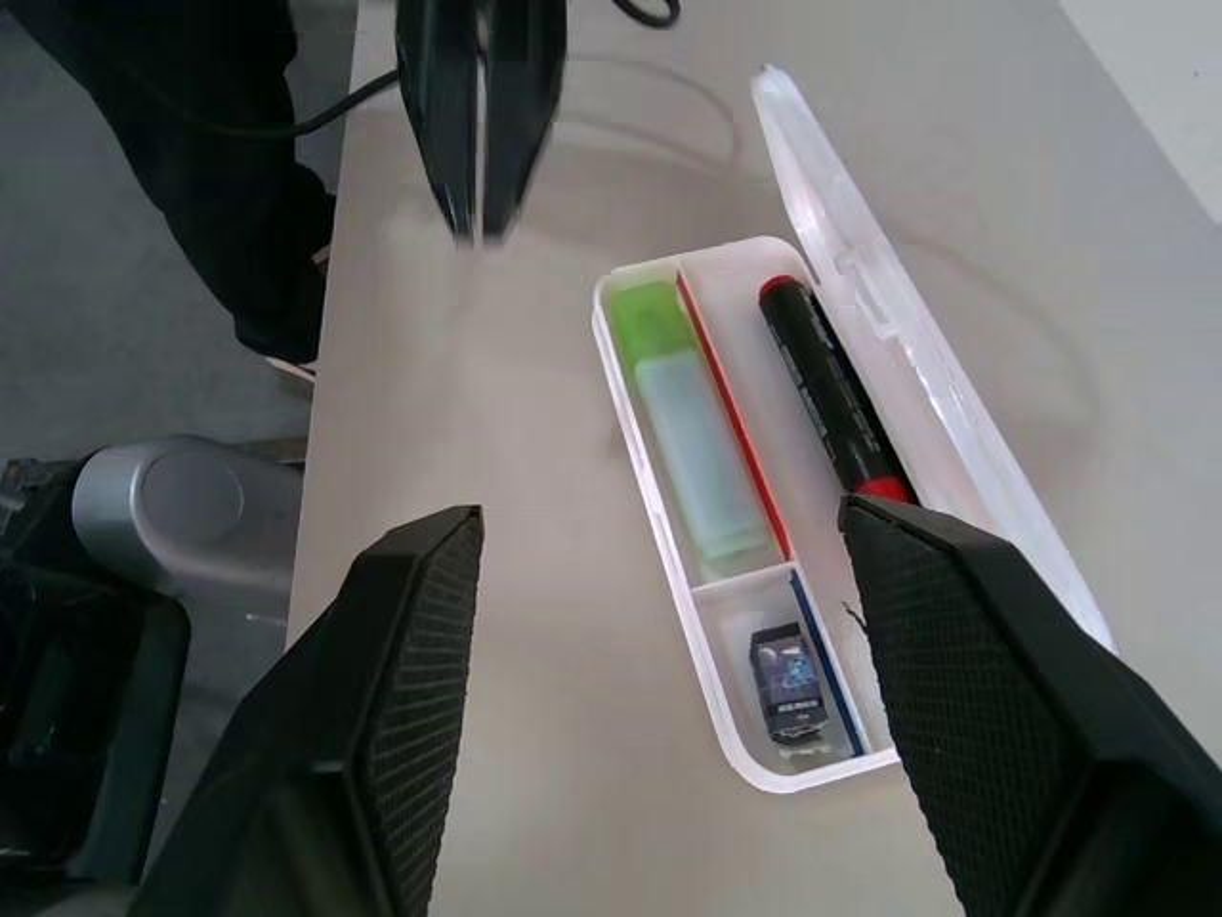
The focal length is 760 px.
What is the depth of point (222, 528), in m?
0.421
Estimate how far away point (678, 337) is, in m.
0.306
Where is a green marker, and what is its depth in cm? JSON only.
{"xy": [652, 325], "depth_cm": 30.6}
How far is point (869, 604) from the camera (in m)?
0.096
